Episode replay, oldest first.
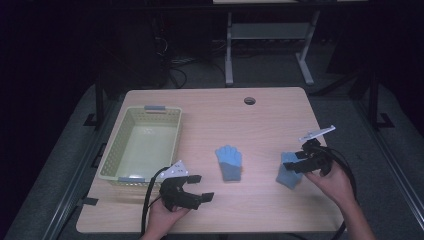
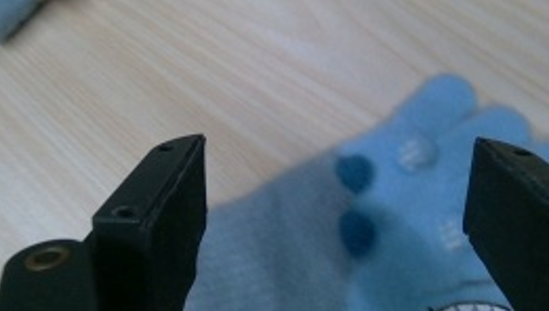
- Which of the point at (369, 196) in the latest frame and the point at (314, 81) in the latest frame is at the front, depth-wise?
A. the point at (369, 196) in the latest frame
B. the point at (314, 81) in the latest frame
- A.
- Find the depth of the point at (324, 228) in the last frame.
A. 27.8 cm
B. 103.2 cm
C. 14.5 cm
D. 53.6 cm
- C.
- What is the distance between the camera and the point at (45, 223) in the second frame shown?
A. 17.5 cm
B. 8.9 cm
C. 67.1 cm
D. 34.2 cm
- A.
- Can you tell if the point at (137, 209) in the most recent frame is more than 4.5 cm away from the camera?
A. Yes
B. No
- A.
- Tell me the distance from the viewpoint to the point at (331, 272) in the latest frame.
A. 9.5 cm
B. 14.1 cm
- B.
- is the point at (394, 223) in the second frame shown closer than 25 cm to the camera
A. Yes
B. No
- A.
